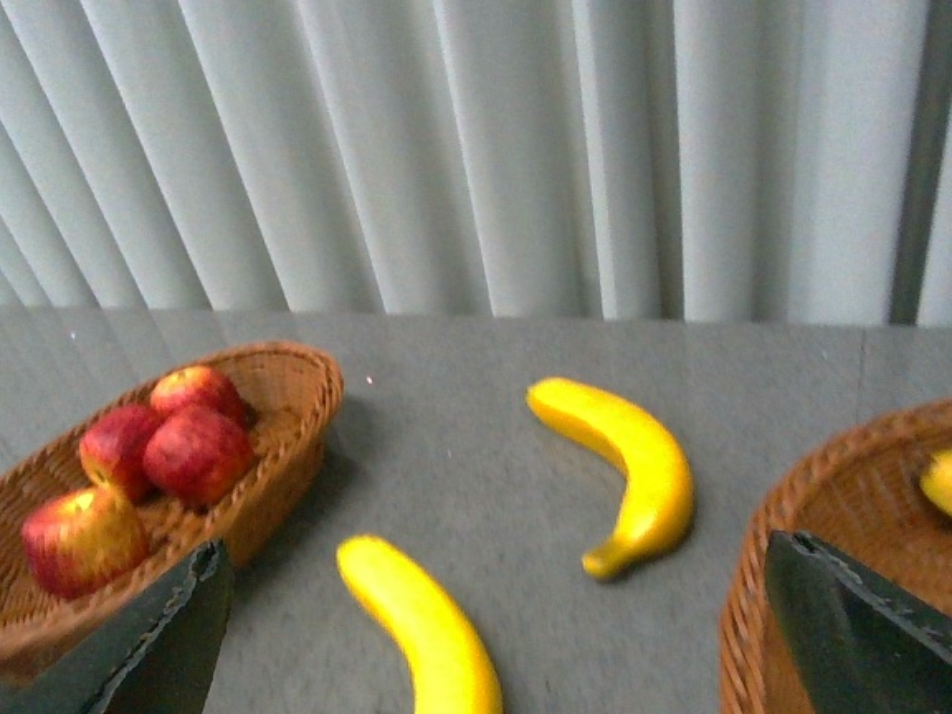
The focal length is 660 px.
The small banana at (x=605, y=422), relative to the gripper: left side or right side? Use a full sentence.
The small banana at (x=605, y=422) lies to the gripper's right.
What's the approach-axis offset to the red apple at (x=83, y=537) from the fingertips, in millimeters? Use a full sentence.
Along where the gripper points, the separation between its tips and the red apple at (x=83, y=537) is 223 millimeters.
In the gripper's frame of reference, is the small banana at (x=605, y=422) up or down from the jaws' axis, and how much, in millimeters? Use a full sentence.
In the gripper's own frame, the vertical correction needed to align with the small banana at (x=605, y=422) is 151 millimeters down.
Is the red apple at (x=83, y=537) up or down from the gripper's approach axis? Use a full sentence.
In the gripper's own frame, the vertical direction toward the red apple at (x=83, y=537) is down.
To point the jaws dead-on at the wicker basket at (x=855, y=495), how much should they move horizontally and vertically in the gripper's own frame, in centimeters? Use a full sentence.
To center the wicker basket at (x=855, y=495) on the tool axis, the gripper moves 18.6 centimeters right and 11.3 centimeters down.
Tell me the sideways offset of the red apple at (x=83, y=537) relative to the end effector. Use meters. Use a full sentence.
The off-center distance of the red apple at (x=83, y=537) from the gripper centerline is 0.213 meters left.
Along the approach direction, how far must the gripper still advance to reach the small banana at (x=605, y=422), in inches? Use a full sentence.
Measured along the approach axis, the fingertips are short of the small banana at (x=605, y=422) by 11.2 inches.
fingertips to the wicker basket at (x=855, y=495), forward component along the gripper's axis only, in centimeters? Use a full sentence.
Measured along the approach axis, the fingertips are short of the wicker basket at (x=855, y=495) by 16.0 centimeters.
